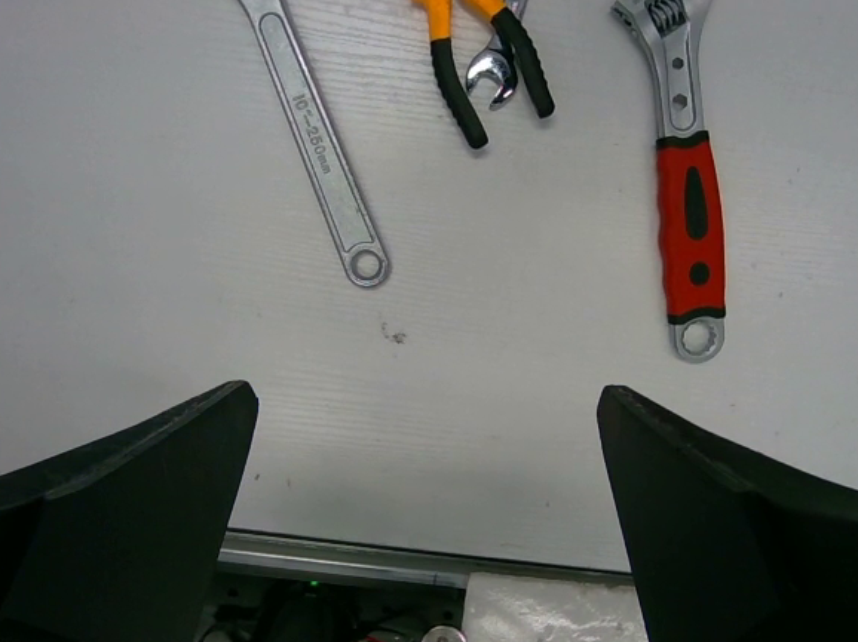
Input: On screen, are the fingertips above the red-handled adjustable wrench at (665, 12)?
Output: No.
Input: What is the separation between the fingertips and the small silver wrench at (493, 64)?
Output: Around 0.240 m.
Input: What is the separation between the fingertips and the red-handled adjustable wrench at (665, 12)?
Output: Around 0.276 m.
